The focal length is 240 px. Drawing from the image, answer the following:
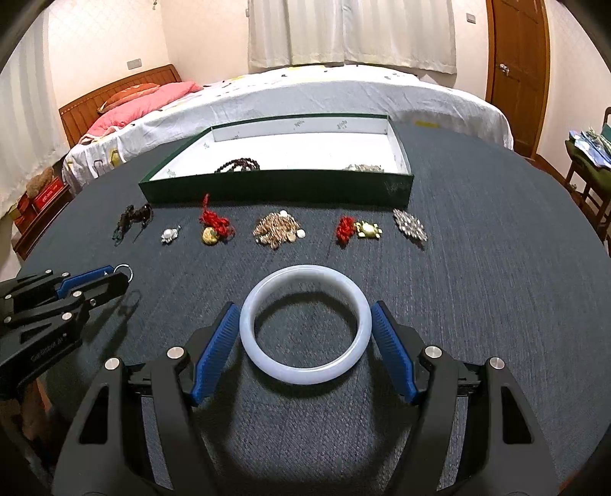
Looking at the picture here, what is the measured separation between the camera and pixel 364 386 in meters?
0.11

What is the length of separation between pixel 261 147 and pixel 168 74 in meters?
2.28

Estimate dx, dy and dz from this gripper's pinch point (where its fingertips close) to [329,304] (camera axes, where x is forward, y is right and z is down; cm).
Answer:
(1.8, 1.4, 0.1)

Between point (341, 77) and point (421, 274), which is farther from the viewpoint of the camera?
point (341, 77)

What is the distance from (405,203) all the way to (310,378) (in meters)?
0.17

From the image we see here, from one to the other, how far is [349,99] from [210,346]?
586mm

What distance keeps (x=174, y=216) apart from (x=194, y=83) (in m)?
1.72

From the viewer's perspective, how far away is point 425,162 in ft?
0.92

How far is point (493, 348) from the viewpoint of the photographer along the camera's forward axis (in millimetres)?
104

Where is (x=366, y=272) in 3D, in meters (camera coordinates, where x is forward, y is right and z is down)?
(0.161, 0.043, 0.019)

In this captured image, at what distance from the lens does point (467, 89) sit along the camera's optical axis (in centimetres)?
130.5

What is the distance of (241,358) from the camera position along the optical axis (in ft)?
0.41

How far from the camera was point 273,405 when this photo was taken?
10.4 centimetres

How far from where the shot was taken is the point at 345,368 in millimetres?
98

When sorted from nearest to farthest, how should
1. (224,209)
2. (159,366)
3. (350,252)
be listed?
(159,366) < (350,252) < (224,209)

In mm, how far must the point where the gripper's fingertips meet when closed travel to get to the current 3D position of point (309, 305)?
19

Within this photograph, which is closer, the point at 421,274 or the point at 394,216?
the point at 421,274

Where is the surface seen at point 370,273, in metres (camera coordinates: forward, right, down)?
(0.160, 0.046, 0.019)

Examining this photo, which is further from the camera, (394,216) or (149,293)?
(394,216)

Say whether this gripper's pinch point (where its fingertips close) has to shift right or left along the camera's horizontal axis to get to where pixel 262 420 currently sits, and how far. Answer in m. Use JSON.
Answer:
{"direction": "left", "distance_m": 0.024}

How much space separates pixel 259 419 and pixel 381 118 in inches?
15.94

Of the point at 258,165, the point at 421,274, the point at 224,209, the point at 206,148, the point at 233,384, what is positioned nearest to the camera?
the point at 233,384

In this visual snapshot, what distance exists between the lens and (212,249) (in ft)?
0.64

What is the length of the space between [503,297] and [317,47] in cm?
197.9

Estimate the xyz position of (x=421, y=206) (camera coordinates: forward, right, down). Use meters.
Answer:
(0.208, 0.114, -0.038)

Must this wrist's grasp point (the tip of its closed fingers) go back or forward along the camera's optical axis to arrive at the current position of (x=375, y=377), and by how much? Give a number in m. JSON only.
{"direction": "back", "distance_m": 0.020}

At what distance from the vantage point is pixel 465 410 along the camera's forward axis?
0.08 metres
